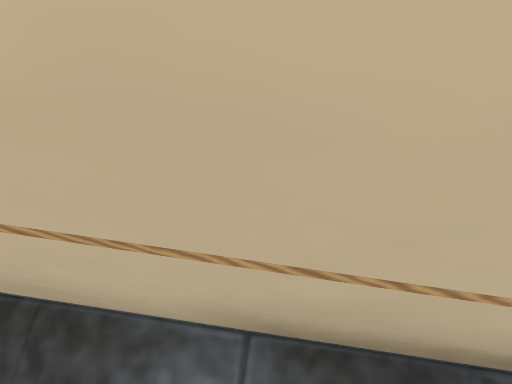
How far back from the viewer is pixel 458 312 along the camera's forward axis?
254 mm

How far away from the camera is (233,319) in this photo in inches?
22.00

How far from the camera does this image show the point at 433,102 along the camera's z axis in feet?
0.228

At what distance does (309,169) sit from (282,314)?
34.1 centimetres

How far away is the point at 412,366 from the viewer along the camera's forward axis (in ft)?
2.514

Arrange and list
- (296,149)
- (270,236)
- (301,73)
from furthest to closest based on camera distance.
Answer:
(270,236) → (296,149) → (301,73)

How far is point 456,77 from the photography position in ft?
0.207

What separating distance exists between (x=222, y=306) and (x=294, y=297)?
15.2 cm

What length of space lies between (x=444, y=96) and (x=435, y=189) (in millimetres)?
39

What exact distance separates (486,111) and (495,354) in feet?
1.732

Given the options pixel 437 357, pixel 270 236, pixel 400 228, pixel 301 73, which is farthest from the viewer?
pixel 437 357

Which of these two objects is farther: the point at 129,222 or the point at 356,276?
the point at 356,276

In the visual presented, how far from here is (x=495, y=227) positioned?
117mm

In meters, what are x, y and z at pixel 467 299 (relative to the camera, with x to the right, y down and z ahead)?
(0.119, 0.061, 0.214)

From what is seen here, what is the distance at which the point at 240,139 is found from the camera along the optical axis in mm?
91

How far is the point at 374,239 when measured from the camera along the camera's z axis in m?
0.143

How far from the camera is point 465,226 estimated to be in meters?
0.119

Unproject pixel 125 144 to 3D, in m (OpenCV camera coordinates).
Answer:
(-0.035, -0.013, 0.102)

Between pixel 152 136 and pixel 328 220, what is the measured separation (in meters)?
0.067

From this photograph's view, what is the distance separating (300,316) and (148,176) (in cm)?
32.6

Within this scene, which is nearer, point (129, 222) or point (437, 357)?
point (129, 222)

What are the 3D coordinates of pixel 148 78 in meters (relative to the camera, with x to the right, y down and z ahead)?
(-0.021, -0.022, 0.075)

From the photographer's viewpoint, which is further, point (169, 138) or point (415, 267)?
point (415, 267)
